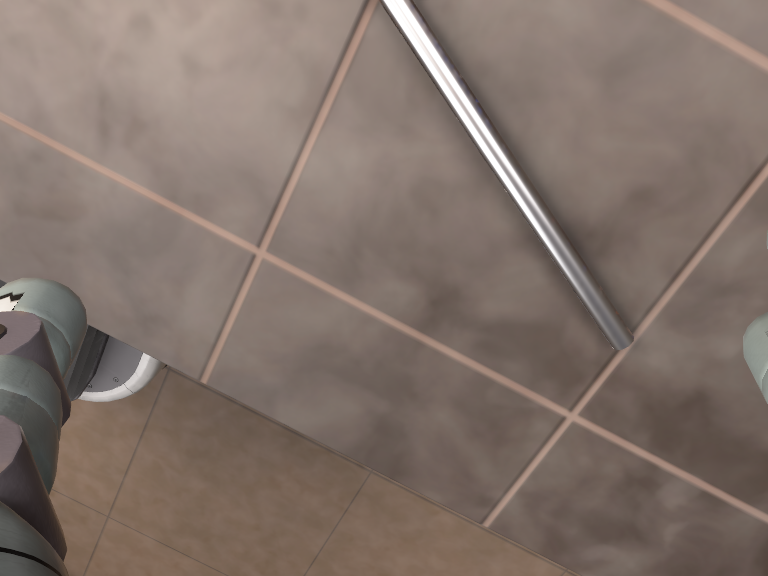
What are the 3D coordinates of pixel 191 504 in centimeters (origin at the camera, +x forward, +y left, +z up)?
(140.5, 41.9, -47.1)

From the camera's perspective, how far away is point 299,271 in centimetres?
28.9

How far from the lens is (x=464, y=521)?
1311 mm

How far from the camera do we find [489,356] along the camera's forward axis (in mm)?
292

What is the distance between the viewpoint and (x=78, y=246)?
301 millimetres

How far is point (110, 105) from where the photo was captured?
0.272 meters

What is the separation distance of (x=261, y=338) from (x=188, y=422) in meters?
1.096

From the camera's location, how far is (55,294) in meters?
0.126

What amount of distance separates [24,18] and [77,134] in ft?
0.159

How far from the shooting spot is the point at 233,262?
0.959ft

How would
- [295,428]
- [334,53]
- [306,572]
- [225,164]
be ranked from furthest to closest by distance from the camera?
[306,572] > [295,428] > [225,164] > [334,53]

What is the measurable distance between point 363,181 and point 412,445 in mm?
133

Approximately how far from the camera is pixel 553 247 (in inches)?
10.03

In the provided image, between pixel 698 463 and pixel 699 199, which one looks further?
pixel 698 463

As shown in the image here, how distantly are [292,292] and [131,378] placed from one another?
77.2 centimetres

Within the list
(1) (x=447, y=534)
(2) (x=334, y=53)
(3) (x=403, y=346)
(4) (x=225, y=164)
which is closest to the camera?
(2) (x=334, y=53)

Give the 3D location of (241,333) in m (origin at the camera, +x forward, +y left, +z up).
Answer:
(0.306, 0.068, -0.022)

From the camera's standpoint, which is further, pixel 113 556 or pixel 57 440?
pixel 113 556

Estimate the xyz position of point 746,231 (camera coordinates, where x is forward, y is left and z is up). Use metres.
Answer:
(0.253, -0.142, 0.022)

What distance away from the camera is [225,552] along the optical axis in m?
1.447

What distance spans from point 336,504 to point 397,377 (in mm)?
1123

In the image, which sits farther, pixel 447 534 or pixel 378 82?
pixel 447 534

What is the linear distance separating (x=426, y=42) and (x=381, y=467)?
7.95 inches
